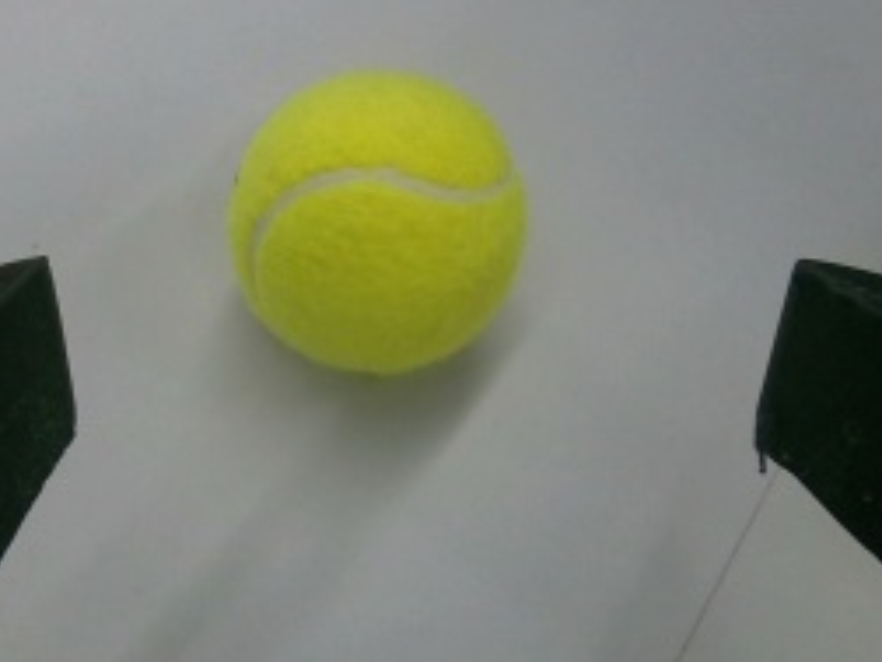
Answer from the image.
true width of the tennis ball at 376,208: 61 mm.
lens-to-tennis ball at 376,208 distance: 141 mm.
